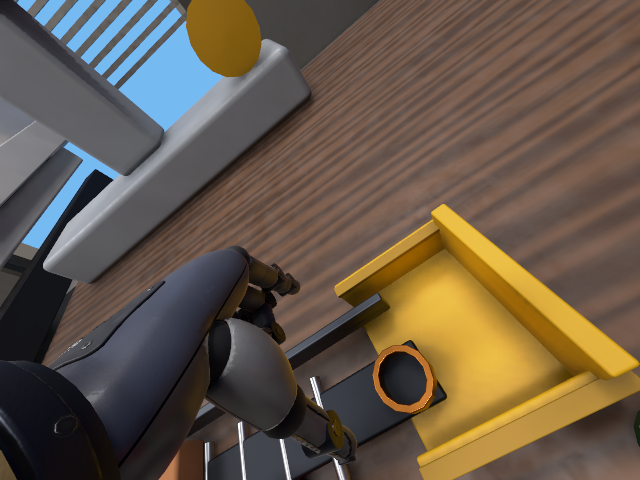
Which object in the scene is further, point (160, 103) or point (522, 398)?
point (160, 103)

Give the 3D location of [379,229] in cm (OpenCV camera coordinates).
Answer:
(10.6, -1.9, 44.5)

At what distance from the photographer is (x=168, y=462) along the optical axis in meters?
0.065

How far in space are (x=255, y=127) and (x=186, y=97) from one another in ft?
12.336

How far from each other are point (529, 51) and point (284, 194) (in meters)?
0.576

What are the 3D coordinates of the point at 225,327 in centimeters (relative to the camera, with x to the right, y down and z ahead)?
(-3.5, 3.3, 9.3)

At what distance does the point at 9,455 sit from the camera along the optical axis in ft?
0.133

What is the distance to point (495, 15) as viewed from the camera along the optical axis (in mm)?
580

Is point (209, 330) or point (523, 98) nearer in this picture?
point (209, 330)

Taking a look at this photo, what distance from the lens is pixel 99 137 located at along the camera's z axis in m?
0.811

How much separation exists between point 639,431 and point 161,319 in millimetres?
355

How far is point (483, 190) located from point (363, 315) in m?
0.265

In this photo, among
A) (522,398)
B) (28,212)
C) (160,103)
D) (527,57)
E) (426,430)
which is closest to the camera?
(522,398)

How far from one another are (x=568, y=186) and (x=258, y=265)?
16.11 inches

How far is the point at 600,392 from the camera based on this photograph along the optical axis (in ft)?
0.610

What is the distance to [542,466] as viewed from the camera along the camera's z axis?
0.732 ft

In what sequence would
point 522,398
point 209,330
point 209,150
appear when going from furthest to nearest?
point 209,150
point 522,398
point 209,330

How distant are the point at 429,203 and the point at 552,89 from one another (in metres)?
0.269

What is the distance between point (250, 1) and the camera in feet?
9.878

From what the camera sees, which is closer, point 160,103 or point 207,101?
point 207,101

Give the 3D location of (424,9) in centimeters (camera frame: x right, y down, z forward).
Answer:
(32.5, -71.7, 77.6)

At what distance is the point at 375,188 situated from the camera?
0.500m

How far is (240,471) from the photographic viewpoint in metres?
0.342
